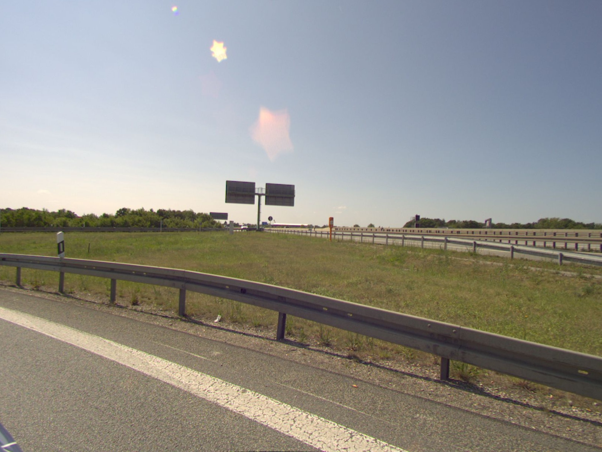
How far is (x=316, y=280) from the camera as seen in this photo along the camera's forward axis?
9.43m

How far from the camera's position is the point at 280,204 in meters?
75.2

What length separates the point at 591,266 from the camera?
1204 cm

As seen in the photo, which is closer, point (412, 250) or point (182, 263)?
point (182, 263)

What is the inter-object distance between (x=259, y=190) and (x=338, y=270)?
61894 millimetres

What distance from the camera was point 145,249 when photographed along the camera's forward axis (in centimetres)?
2013

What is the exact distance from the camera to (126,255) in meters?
18.2

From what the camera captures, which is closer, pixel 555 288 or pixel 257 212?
pixel 555 288

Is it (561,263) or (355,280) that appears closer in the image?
(355,280)

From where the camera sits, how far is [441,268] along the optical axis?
43.3 ft

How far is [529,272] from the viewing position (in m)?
11.1

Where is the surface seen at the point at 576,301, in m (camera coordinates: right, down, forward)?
(4.81, 1.29, 6.93)

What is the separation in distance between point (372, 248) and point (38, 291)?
16.7 meters

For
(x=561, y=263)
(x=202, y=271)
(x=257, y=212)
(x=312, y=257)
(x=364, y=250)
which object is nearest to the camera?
(x=202, y=271)

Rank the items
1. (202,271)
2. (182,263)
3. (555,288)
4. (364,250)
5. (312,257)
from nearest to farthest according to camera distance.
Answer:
(555,288) → (202,271) → (182,263) → (312,257) → (364,250)

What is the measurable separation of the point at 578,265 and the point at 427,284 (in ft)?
20.9

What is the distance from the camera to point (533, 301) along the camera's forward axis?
699 centimetres

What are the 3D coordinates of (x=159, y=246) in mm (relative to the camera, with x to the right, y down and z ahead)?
(-8662, 1237, 22430)

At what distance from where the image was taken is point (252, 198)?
241 feet

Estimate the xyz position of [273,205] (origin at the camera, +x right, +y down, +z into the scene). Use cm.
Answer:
(-550, -400, 7470)

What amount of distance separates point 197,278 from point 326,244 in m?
17.7

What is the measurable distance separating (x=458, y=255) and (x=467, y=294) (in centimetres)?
925

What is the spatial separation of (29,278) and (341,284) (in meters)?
9.06
